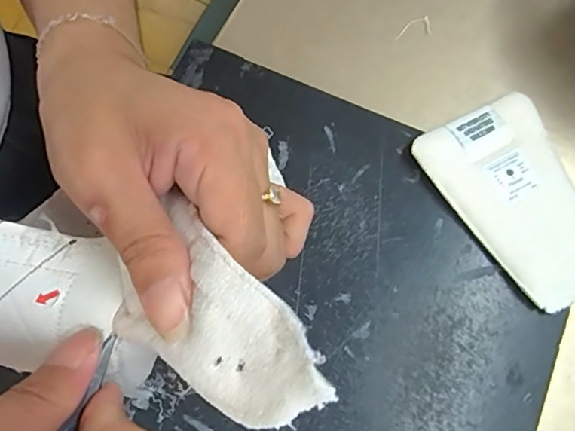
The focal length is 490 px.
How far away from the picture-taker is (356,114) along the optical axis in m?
0.343

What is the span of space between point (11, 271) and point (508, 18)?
402 mm

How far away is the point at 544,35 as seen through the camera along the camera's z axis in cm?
39.5

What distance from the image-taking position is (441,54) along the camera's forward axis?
1.260 feet

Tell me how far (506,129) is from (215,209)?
251 mm

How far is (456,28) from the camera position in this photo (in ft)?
1.289

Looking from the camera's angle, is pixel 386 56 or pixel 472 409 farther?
pixel 386 56

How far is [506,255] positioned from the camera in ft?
1.007

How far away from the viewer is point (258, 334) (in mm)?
131

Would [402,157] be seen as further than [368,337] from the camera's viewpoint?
Yes

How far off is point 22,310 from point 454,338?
0.778ft

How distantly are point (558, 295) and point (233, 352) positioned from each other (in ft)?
0.809

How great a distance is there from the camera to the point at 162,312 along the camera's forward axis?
0.149m

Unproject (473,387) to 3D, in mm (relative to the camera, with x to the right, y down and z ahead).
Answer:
(111, 103, 292)

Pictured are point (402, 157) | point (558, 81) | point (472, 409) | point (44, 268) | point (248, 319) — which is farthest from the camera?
point (558, 81)

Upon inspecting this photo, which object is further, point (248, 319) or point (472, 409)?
point (472, 409)

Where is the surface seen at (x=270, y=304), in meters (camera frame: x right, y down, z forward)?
(-0.005, 0.024, 0.131)

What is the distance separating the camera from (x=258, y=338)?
0.429 feet

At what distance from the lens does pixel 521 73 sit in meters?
0.382

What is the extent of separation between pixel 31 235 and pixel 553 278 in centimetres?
28.7

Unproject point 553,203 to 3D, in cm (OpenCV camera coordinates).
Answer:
(17.1, -0.7, 31.4)

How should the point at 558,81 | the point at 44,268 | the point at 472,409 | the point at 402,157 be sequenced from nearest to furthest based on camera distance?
the point at 44,268 < the point at 472,409 < the point at 402,157 < the point at 558,81

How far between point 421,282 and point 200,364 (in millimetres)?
201
